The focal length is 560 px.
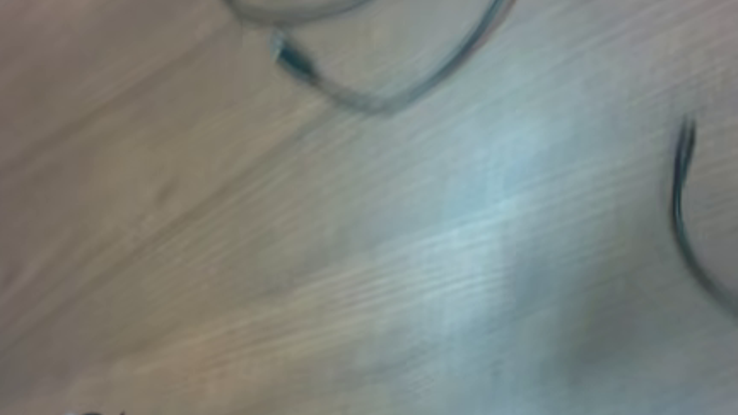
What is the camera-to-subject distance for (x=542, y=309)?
0.381 metres

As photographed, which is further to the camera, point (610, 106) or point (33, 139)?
point (33, 139)

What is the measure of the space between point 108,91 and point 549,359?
423mm

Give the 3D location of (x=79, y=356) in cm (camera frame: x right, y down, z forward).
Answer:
(-26.0, 13.5, 50.6)

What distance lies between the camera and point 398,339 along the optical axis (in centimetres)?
41.3

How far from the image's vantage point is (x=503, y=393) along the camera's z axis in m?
0.388

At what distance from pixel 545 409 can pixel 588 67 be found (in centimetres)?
23.9

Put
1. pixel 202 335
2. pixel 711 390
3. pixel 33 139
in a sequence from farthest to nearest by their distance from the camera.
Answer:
pixel 33 139 > pixel 202 335 > pixel 711 390

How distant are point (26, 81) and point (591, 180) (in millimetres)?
494

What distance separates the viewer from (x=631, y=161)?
364 millimetres

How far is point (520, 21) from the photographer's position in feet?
1.272

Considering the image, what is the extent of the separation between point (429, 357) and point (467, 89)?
198 mm

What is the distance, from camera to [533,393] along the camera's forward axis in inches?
15.02

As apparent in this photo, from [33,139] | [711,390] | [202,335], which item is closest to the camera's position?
[711,390]

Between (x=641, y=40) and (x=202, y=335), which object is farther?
(x=202, y=335)

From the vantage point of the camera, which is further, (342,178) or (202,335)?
(202,335)

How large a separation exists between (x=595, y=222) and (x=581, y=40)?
0.124 meters

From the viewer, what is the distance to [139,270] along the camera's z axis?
0.486m

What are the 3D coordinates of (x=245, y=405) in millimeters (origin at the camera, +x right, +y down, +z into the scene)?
(-101, 164, 454)

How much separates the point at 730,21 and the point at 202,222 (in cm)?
40.8

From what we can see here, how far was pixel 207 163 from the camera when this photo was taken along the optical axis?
0.465 metres

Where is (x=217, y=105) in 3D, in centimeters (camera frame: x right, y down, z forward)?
(-12.1, -8.2, 46.2)

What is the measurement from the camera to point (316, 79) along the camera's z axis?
1.426 feet
